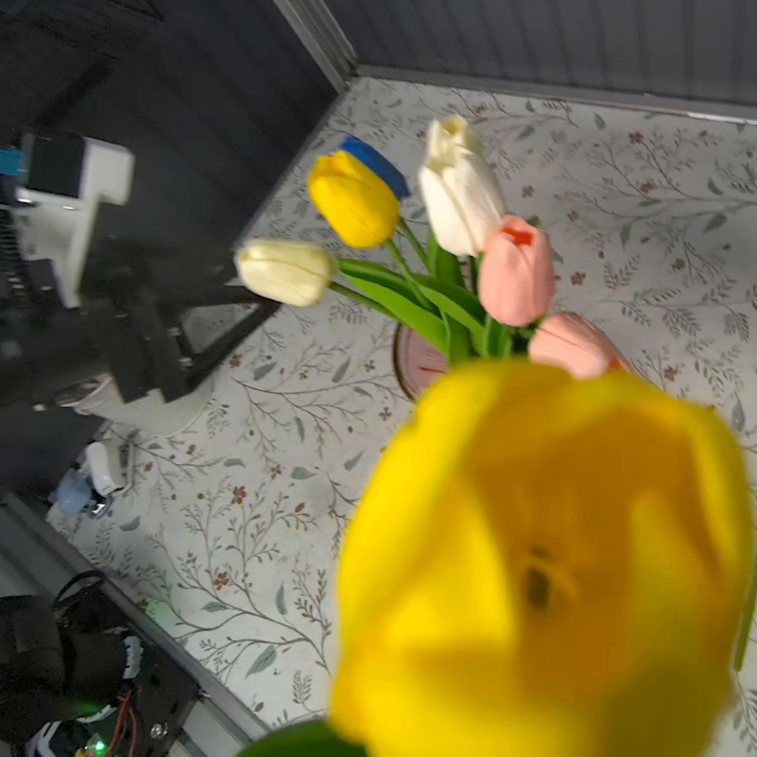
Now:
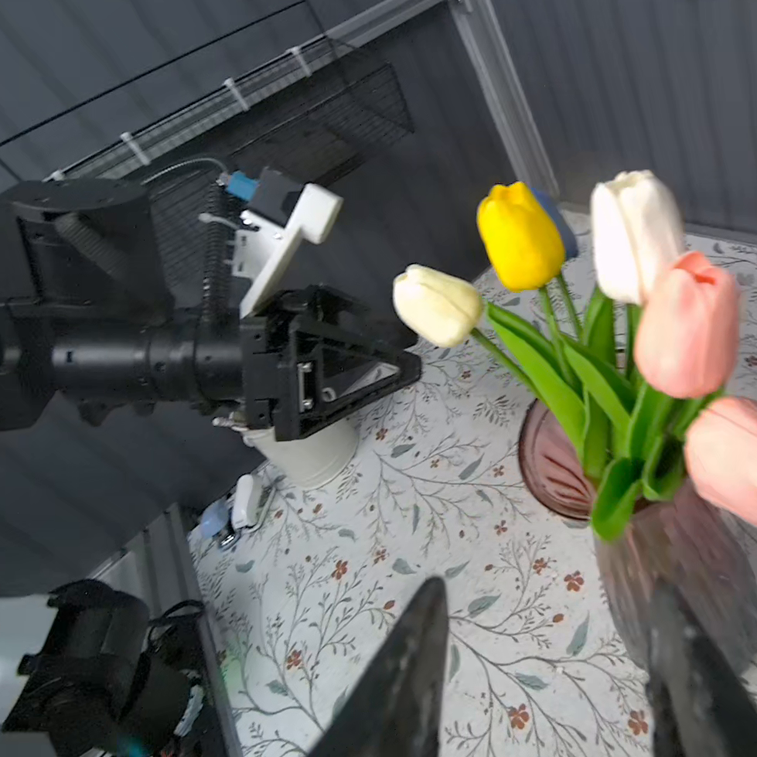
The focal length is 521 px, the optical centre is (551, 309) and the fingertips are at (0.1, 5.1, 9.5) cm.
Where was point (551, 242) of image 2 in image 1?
[387, 203]
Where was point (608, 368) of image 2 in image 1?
[457, 291]
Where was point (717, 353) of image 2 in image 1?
[541, 291]
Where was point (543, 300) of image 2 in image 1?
[389, 249]
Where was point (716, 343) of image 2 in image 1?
[539, 286]
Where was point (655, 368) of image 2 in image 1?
[498, 312]
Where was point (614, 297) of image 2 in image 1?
[454, 253]
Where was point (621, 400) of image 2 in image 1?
[474, 316]
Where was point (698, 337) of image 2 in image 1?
[525, 287]
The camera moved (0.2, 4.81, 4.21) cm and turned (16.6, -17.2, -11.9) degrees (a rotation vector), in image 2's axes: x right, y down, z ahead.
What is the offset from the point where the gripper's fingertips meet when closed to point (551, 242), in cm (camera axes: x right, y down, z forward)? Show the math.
In image 1: (387, 203)
Lens distortion: small
Corrected for the turn = (387, 203) rotated by (-16.6, 17.2, 11.9) degrees = (558, 343)
Disparity in y = 343 − 242 = 101 px
Pixels from centre = 343 − 309 = 34 px
Depth = (focal length × move down − pixels from centre × move ahead) ÷ disparity = (521 × 4.81 − 34 × 4.21) ÷ 101 = (2506.01 − 143.14) ÷ 101 = 2362.87 ÷ 101 = 23.4 cm
Right of the camera ≈ 0.0 cm
Down from the camera ≈ -2.8 cm
Offset = (right, down, depth) − fingertips = (0.0, -2.8, 23.4) − (0.1, 5.1, 9.5) = (-0.1, -7.9, 13.9) cm
Would closing now pinch that exact spot? no
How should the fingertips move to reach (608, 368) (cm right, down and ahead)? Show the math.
In image 1: (457, 291)
Lens distortion: small, but non-square pixels can throw off triangulation
Estimated depth ≈ 25.1 cm
Right of the camera = (x − centre x) × depth ÷ focal length = (608 − 551) × 25.1 ÷ 521 = 2.7 cm
Down from the camera = (y − centre y) × depth ÷ focal length = (368 − 309) × 25.1 ÷ 521 = 2.8 cm
Offset = (right, down, depth) − fingertips = (2.7, 2.8, 25.1) − (0.1, 5.1, 9.5) = (2.6, -2.3, 15.6) cm
Would closing now pinch that exact spot? no
